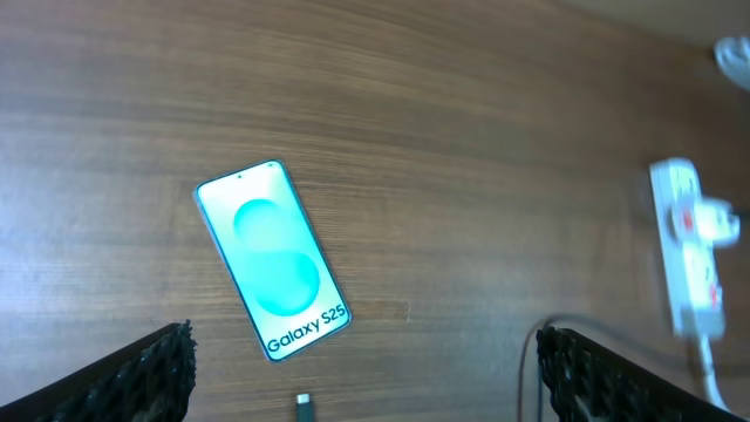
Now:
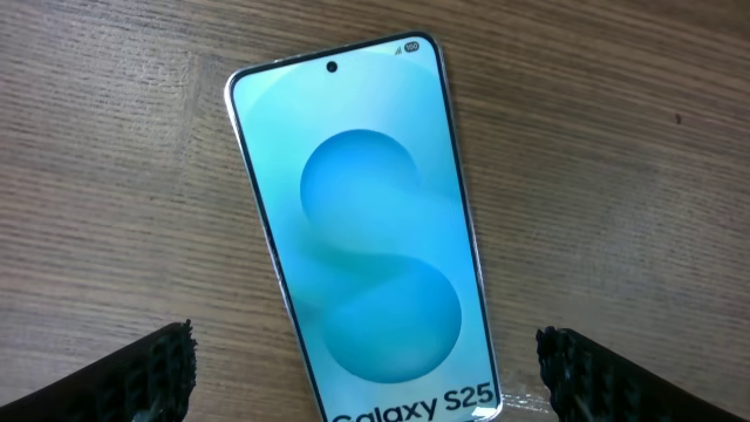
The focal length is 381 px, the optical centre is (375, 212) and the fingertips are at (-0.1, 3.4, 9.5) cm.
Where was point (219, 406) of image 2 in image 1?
[203, 357]
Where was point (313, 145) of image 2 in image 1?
[236, 208]
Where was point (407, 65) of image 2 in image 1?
[270, 172]
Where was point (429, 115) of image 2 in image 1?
[283, 189]
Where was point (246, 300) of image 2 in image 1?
[212, 290]
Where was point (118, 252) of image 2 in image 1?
[141, 278]
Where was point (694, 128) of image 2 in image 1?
[393, 179]
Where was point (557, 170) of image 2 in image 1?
[344, 204]
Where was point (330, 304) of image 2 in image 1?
[256, 280]
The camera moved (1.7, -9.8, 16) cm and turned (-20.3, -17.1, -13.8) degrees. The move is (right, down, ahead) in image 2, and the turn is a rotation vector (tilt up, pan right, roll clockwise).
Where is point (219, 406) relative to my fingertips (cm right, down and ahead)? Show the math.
Same point in image 1: (203, 357)
Lens distortion: small
With the camera's turn undone = (203, 357) rotated by (20.3, 17.1, 13.8) degrees = (322, 184)
Disparity in y = 184 - 406 = -222 px
Pixels from centre = 184 - 212 = -28 px
Depth = (focal length · move down - pixels from centre · move ahead) / disparity = (381 · (-9.8) - (-28) · 16) / (-222) = (-3733.8 - (-448)) / (-222) = -3285.8 / (-222) = 14.8 cm
Right of the camera = (x - centre x) · depth / focal length = (219 - 375) · 14.8 / 381 = -6.1 cm
Down from the camera = (y - centre y) · depth / focal length = (406 - 212) · 14.8 / 381 = 7.5 cm
From the fingertips = (right, down, depth) - fingertips = (-6.1, 7.5, 14.8) - (-0.1, 3.4, 9.5) = (-6.0, 4.1, 5.3) cm
Between the fingers? no
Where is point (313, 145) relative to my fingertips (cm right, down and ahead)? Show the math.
Same point in image 1: (236, 208)
Lens distortion: small
With the camera's turn undone = (236, 208) rotated by (20.3, 17.1, 13.8) degrees = (371, 50)
Disparity in y = 50 - 145 = -95 px
Pixels from centre = 50 - 212 = -162 px
Depth = (focal length · move down - pixels from centre · move ahead) / disparity = (381 · (-9.8) - (-162) · 16) / (-95) = (-3733.8 - (-2592)) / (-95) = -1141.8 / (-95) = 12.0 cm
Right of the camera = (x - centre x) · depth / focal length = (313 - 375) · 12.0 / 381 = -2.0 cm
Down from the camera = (y - centre y) · depth / focal length = (145 - 212) · 12.0 / 381 = -2.1 cm
From the fingertips = (right, down, depth) - fingertips = (-2.0, -2.1, 12.0) - (-0.1, 3.4, 9.5) = (-1.9, -5.5, 2.5) cm
Between the fingers? no
